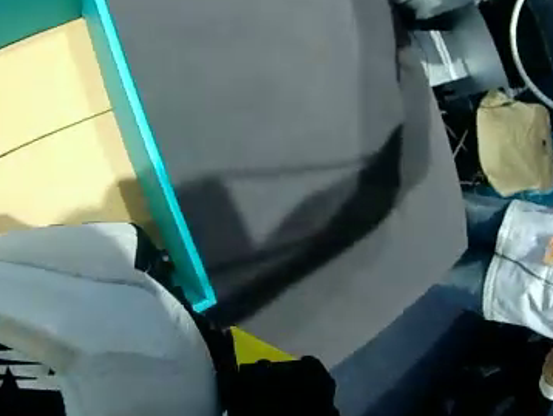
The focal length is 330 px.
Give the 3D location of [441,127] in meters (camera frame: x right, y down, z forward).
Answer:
(0.370, -0.173, 0.645)

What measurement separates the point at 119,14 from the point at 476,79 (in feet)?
4.418

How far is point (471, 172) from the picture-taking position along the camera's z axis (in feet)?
6.004

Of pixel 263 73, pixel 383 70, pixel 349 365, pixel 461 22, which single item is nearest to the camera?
pixel 263 73

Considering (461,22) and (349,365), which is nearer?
(461,22)

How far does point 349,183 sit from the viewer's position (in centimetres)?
51.3

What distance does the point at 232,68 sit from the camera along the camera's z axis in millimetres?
420

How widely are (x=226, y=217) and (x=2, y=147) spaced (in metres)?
0.298

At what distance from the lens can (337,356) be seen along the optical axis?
513mm

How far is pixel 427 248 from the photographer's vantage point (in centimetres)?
61.6

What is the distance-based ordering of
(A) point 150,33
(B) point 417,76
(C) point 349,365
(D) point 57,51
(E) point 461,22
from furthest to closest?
(C) point 349,365
(E) point 461,22
(B) point 417,76
(A) point 150,33
(D) point 57,51

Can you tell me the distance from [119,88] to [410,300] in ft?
1.984

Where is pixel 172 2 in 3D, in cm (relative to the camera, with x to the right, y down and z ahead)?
(-13.4, -29.1, 37.7)

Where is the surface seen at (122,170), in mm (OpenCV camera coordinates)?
(-178, -44, 351)

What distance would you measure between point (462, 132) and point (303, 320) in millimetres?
1769

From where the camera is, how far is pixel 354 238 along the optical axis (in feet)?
1.704

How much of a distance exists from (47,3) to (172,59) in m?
0.182

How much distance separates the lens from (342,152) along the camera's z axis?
0.506m

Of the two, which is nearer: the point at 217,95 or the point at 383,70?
the point at 217,95

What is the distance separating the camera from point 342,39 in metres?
0.515

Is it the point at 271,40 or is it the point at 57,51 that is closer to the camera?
the point at 57,51

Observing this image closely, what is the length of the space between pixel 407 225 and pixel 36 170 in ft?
1.955

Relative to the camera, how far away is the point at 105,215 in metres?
0.341
